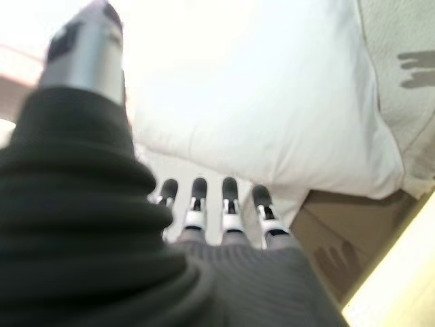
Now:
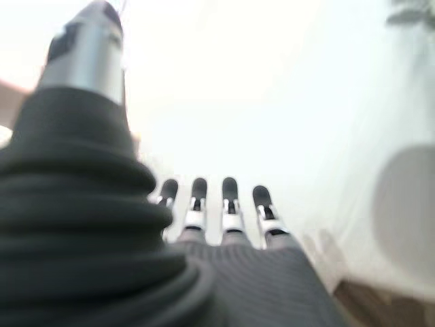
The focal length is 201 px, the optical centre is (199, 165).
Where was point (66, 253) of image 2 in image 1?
on the gripper
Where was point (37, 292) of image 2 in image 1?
on the gripper
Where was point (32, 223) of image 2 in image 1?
on the gripper
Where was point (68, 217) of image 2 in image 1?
on the gripper
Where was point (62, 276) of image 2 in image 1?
on the gripper
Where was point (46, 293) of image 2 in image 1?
on the gripper
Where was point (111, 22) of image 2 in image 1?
on the gripper
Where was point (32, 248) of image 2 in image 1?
on the gripper
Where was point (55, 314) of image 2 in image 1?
on the gripper
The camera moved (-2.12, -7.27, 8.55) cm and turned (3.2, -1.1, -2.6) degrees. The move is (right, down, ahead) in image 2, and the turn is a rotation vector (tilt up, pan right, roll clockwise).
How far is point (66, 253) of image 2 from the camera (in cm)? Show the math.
Match in image 1: it moves with the camera, so can't triangulate
Depth ≈ 4.5 cm
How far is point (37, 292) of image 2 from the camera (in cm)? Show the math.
Match in image 1: it moves with the camera, so can't triangulate
Depth ≈ 4.2 cm
